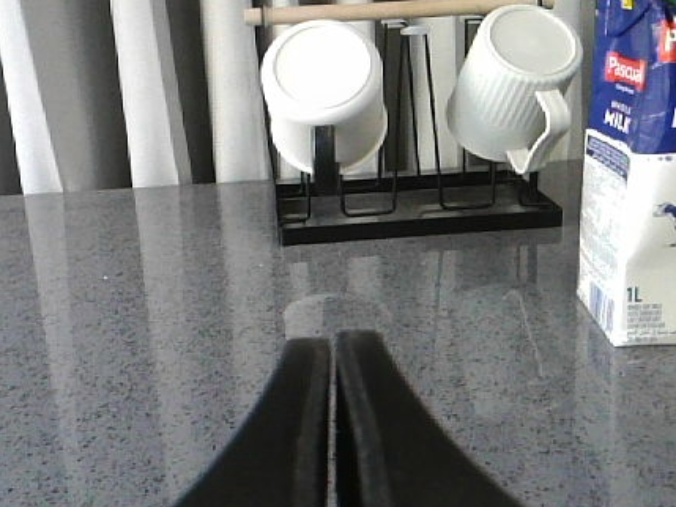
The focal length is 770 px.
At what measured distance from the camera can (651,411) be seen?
36.3 cm

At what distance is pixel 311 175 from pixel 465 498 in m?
0.524

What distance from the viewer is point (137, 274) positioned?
1.802 ft

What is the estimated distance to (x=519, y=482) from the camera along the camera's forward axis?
1.063ft

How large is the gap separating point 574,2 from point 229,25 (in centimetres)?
32.6

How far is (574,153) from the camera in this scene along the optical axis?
0.794m

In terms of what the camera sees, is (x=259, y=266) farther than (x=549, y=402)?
Yes

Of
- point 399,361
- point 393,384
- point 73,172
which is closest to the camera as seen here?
point 393,384

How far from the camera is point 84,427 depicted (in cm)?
37.7

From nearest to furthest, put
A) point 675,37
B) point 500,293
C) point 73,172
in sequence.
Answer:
1. point 675,37
2. point 500,293
3. point 73,172

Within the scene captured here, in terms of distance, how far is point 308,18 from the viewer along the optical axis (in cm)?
58.8

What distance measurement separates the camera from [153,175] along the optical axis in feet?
2.524

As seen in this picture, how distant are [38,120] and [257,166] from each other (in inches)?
8.27

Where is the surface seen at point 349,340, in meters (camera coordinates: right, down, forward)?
(0.002, 0.012, 0.108)

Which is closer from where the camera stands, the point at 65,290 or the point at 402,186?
the point at 65,290

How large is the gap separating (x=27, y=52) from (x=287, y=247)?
1.086ft

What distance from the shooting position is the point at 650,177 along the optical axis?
377 millimetres

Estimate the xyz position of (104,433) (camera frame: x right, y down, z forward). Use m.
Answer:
(-0.108, 0.083, 0.370)

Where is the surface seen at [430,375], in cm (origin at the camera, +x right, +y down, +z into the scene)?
(4.8, 6.2, 40.3)

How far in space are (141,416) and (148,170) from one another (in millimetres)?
427

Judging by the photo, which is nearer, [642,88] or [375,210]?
[642,88]

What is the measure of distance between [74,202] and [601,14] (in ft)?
1.672

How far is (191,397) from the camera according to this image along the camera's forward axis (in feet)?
1.294
